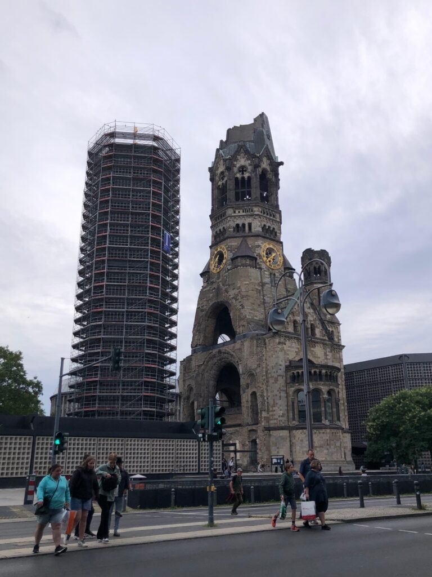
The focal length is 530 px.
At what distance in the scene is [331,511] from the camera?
1759cm

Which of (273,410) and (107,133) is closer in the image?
(273,410)

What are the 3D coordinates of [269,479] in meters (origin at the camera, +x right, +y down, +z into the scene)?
(2.67, 9.56, 26.66)

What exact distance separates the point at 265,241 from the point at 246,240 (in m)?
2.74

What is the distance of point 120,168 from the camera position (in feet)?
227

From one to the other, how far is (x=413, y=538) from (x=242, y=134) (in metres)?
70.3

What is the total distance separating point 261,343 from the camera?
2302 inches

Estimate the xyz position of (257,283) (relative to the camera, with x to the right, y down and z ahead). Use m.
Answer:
(4.98, -0.64, 63.91)

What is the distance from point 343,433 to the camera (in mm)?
57812

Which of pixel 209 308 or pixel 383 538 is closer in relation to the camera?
pixel 383 538

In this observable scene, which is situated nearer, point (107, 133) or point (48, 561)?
point (48, 561)

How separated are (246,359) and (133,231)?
71.1 feet

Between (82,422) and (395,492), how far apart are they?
77.2 ft

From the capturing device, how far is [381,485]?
28016 millimetres

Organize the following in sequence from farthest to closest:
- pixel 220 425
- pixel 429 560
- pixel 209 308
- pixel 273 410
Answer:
pixel 209 308 → pixel 273 410 → pixel 220 425 → pixel 429 560

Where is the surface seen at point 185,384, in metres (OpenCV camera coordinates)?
(-3.84, 12.24, 67.75)

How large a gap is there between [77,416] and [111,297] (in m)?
14.2

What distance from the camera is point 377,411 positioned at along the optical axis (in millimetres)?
59281

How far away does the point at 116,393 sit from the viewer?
58.3m

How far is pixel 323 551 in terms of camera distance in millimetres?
10359

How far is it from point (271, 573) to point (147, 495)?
48.7 feet

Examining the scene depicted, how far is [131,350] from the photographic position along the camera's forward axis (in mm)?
60500

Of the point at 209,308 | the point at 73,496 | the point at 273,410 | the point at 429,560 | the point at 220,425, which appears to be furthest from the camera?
the point at 209,308
